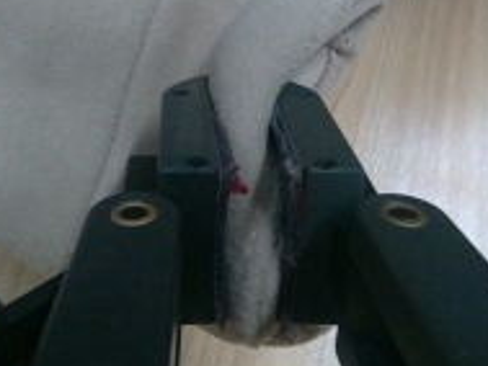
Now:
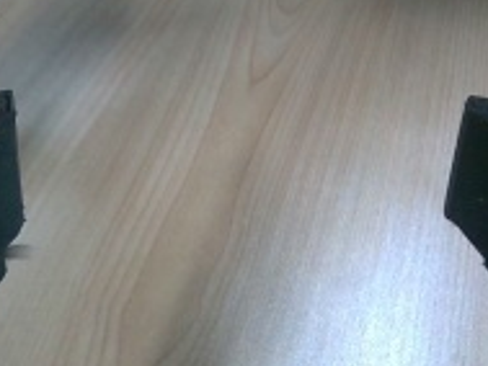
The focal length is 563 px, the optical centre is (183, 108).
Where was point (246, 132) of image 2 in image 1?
hidden
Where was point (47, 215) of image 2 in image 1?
hidden
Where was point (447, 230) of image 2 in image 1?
out of view
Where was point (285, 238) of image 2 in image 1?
hidden
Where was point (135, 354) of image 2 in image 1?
out of view
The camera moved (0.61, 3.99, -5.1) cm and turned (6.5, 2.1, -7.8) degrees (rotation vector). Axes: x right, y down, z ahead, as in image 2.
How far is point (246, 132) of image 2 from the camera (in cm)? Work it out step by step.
Same point in image 1: hidden, so can't triangulate
Depth ≈ 22.0 cm
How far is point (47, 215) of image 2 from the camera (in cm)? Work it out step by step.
Same point in image 1: hidden, so can't triangulate
Depth ≈ 19.4 cm
